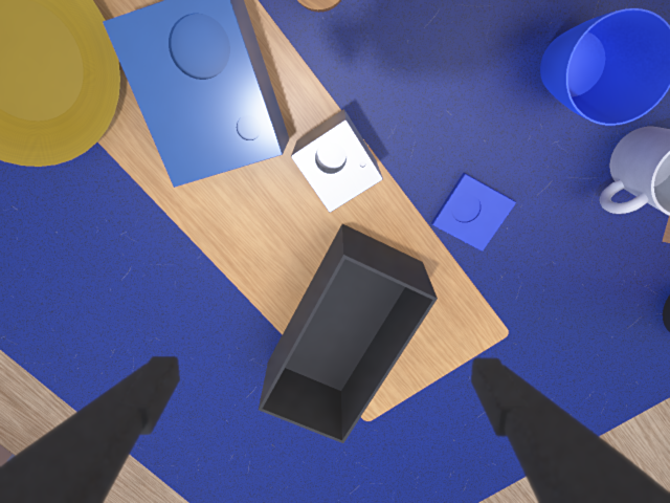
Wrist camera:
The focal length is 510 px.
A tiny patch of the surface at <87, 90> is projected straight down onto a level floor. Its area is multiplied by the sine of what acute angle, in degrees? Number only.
67
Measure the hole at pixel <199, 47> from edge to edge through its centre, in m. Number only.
0.049
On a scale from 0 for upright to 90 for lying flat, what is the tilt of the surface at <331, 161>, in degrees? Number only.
89
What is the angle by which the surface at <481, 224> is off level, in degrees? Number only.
0
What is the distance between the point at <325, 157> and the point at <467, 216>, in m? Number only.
0.175
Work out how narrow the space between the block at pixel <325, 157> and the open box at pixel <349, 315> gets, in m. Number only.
0.039
